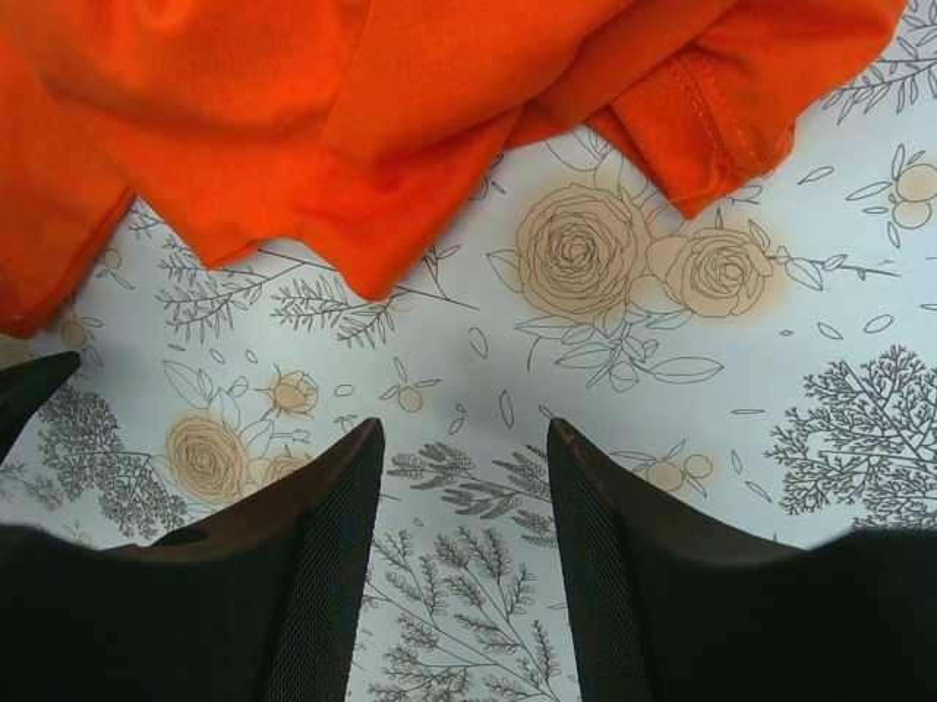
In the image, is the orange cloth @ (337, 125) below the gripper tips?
no
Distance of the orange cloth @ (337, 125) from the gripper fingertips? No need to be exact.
0.09 metres
